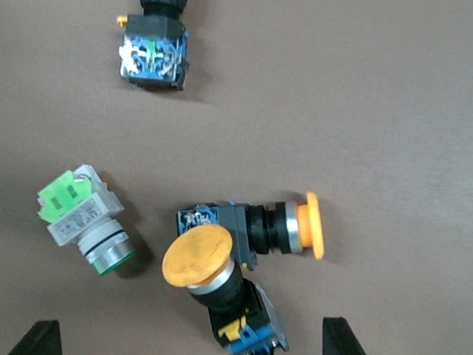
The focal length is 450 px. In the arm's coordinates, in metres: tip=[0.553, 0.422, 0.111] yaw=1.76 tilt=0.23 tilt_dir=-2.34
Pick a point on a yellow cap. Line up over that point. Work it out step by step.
Yellow cap: pixel (198, 255)
Going straight down, the gripper lands at: (213, 296)
Error right in the picture ≈ -0.006 m
Error up in the picture ≈ 0.021 m
Picture right, in the arm's axes = (cos(yaw), sin(yaw)) = (cos(1.76), sin(1.76)) = (-0.188, 0.982)
Picture up, in the arm's axes = (-sin(yaw), cos(yaw)) = (-0.982, -0.188)
Move = error right × picture right + error up × picture up = -0.006 × (-0.188, 0.982) + 0.021 × (-0.982, -0.188) = (-0.019, -0.010) m
Target = tip + move = (0.553, 0.422) + (-0.019, -0.010) = (0.534, 0.412) m
Length of the move = √((-0.019)² + (-0.010)²) = 0.021 m
Lined up before the move (within 0.02 m)? 0.021 ≥ 0.02, so no
